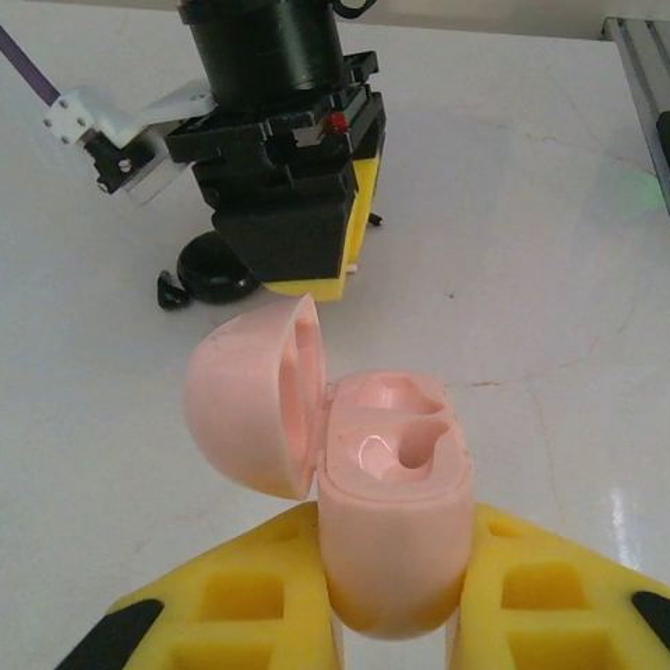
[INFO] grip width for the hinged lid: 0.022 metres
